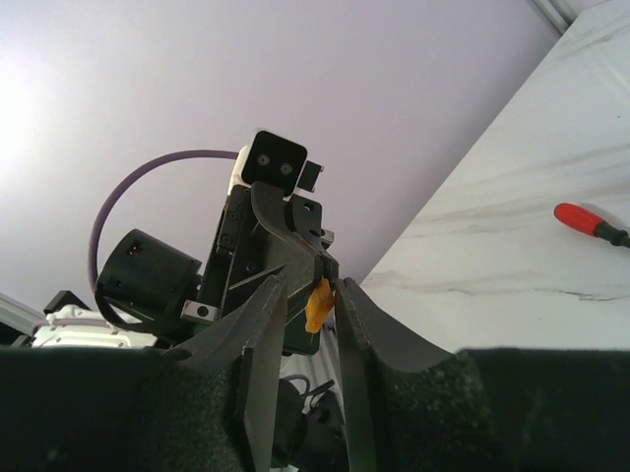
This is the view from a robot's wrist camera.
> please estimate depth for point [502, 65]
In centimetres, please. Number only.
70.6
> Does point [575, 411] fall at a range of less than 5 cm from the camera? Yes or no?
Yes
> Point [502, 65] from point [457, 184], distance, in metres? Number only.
0.248
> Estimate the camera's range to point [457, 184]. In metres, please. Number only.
0.670
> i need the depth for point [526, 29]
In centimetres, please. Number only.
69.2
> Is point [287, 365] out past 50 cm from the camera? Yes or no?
Yes
